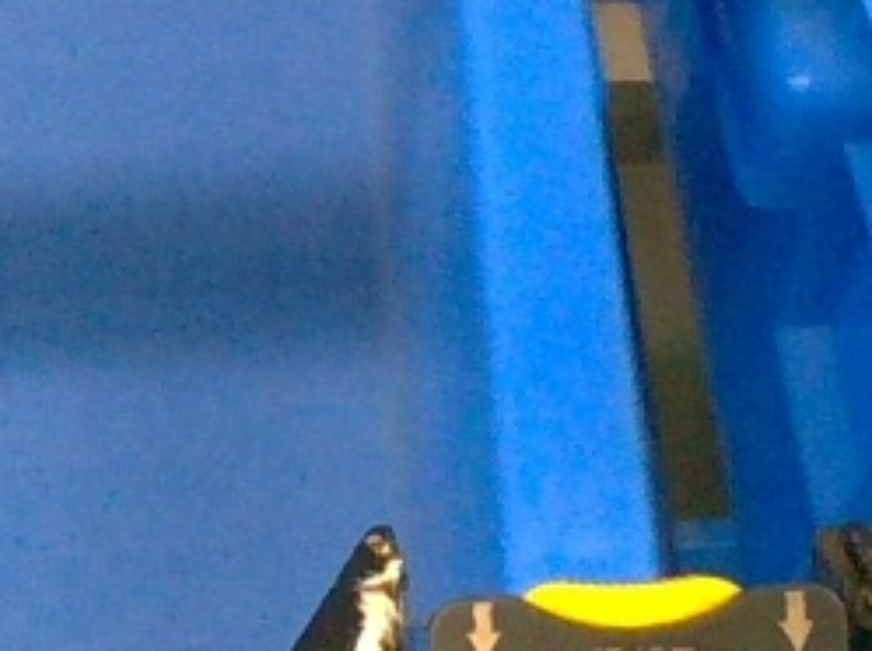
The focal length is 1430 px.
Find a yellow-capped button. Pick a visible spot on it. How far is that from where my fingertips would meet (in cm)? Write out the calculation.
Where the fingertips would meet: pixel (616, 592), depth ~ 10.0 cm
Yellow-capped button: pixel (677, 596), depth ~ 9.0 cm
Forward = object depth - fingertip depth = 9.0 - 10.0 = -1.0 cm
Right of the fingertips ~ 0.3 cm
Down from the fingertips ~ -0.2 cm
Distance = sqrt(forward**2 + right**2 + down**2) = sqrt((-1.0)**2 + 0.3**2 + (-0.2)**2) = 1.1 cm
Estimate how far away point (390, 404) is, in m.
0.321
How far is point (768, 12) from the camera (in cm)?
19.2
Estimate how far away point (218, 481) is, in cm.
30.9
